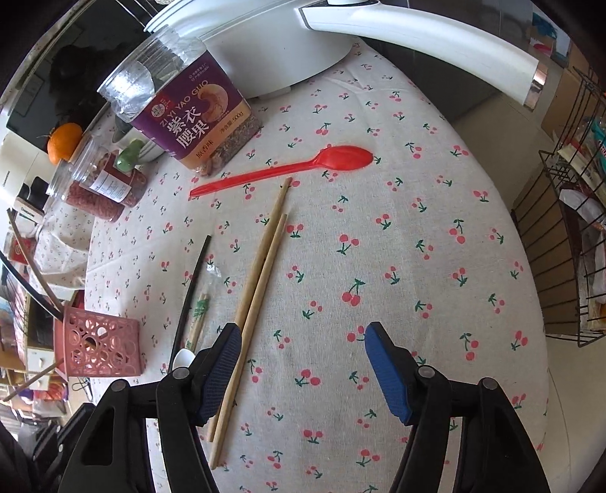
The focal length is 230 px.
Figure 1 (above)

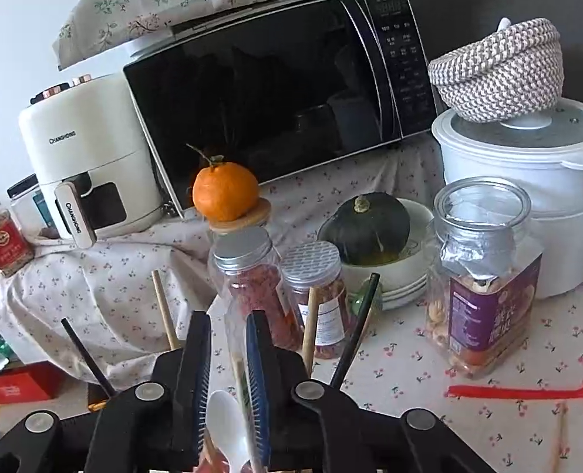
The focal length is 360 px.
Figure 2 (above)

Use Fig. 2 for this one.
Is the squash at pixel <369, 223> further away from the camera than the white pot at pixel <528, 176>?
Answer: Yes
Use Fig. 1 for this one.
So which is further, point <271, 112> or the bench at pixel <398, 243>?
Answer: Point <271, 112>
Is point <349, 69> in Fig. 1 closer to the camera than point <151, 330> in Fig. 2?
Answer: Yes
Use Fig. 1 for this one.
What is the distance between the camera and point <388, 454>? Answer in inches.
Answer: 4.4 in
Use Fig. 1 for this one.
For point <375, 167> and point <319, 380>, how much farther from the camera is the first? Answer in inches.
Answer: 1.0 in
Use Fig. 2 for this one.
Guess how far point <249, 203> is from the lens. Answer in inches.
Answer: 17.2 in
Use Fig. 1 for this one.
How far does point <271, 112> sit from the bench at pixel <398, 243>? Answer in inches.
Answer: 8.0 in
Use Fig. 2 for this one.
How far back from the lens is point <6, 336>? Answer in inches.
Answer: 22.4 in
